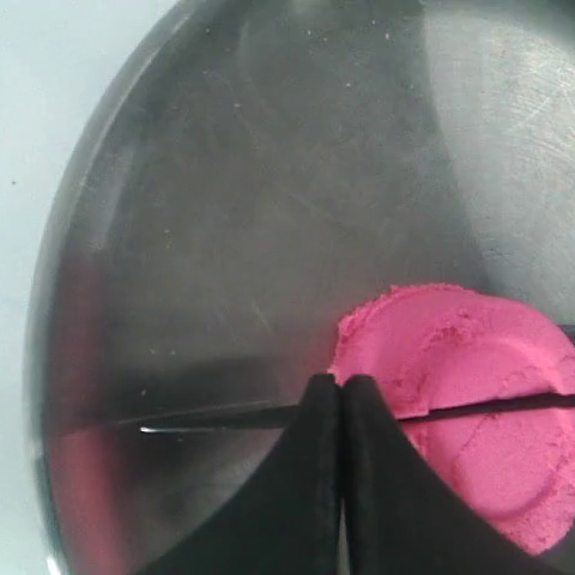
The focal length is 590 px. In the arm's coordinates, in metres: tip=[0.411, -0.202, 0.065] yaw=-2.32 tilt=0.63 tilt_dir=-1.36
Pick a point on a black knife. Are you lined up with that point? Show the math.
Black knife: pixel (218, 417)
Spot straight below the gripper: (290, 402)
Gap right in the picture ~ -0.018 m
Gap up in the picture ~ -0.003 m
Picture right, in the arm's axes = (cos(yaw), sin(yaw)) = (cos(-2.32), sin(-2.32)) = (-0.681, -0.732)
Picture up, in the arm's axes = (-sin(yaw), cos(yaw)) = (0.732, -0.681)
Move = gap right * picture right + gap up * picture up = -0.018 * (-0.681, -0.732) + (-0.003) * (0.732, -0.681) = (0.010, 0.015) m
New position = tip + move = (0.411, -0.202) + (0.010, 0.015) = (0.421, -0.187) m
Distance to move = sqrt(0.010**2 + 0.015**2) = 0.018 m
Lined up (within 0.02 m)? 0.018 < 0.02, so yes
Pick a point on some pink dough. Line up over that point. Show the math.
Pink dough: pixel (486, 454)
Spot straight below the gripper: (290, 402)
Gap right in the picture ~ 0.039 m
Gap up in the picture ~ -0.011 m
Picture right, in the arm's axes = (cos(yaw), sin(yaw)) = (cos(-2.32), sin(-2.32)) = (-0.681, -0.732)
Picture up, in the arm's axes = (-sin(yaw), cos(yaw)) = (0.732, -0.681)
Move = gap right * picture right + gap up * picture up = 0.039 * (-0.681, -0.732) + (-0.011) * (0.732, -0.681) = (-0.035, -0.021) m
New position = tip + move = (0.411, -0.202) + (-0.035, -0.021) = (0.376, -0.223) m
Distance to move = sqrt((-0.035)**2 + (-0.021)**2) = 0.041 m
Lined up to begin with (within 0.02 m)? 0.041 >= 0.02, so no
